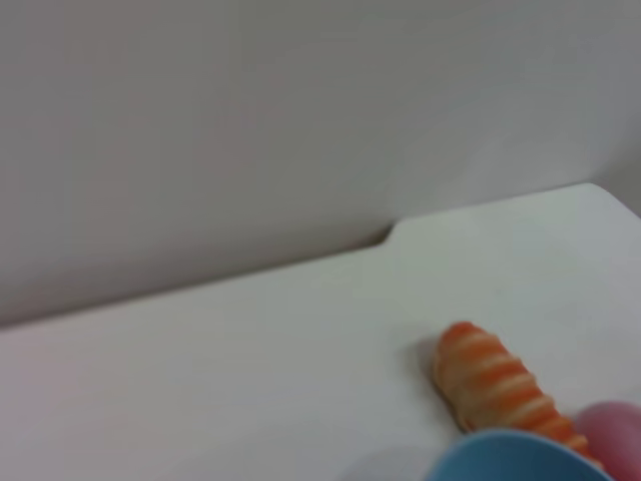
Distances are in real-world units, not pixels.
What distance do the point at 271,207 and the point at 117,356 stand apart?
0.147 metres

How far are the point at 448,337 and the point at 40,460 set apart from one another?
0.843 feet

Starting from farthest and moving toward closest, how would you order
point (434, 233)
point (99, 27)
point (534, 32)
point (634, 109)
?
point (634, 109) > point (434, 233) > point (534, 32) > point (99, 27)

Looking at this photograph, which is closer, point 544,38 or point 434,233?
point 544,38

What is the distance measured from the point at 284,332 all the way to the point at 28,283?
15.8 cm

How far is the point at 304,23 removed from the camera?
0.319 meters

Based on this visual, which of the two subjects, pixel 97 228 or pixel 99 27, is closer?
pixel 99 27

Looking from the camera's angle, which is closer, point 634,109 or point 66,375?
point 66,375

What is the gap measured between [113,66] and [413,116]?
0.232 m

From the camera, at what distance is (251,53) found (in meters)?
0.315

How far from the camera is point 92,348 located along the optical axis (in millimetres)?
343

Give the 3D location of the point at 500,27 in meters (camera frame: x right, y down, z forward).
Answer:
(0.126, -0.146, 0.417)

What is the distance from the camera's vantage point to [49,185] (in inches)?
12.10

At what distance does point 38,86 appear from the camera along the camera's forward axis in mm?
264

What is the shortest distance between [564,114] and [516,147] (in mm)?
55

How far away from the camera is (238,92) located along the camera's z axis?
1.083 ft

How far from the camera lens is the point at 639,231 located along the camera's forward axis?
0.741 metres

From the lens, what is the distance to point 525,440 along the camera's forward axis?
1.024 ft

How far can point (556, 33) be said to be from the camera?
0.467m

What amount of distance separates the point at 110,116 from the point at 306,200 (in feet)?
0.597

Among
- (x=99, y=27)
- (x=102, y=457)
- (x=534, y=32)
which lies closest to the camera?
(x=99, y=27)

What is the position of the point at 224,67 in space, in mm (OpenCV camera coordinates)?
(-45, -89, 312)

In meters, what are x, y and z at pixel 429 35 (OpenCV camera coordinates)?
(0.072, -0.130, 0.383)
